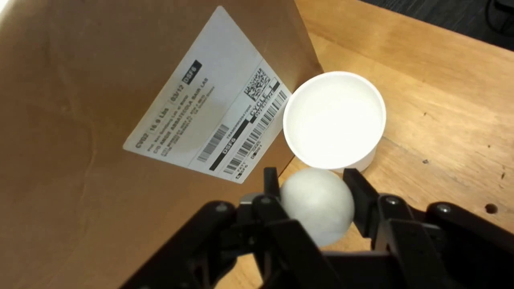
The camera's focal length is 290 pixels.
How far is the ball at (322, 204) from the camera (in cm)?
14.3
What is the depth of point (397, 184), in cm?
31.9
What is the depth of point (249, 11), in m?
0.189
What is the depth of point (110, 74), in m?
0.145
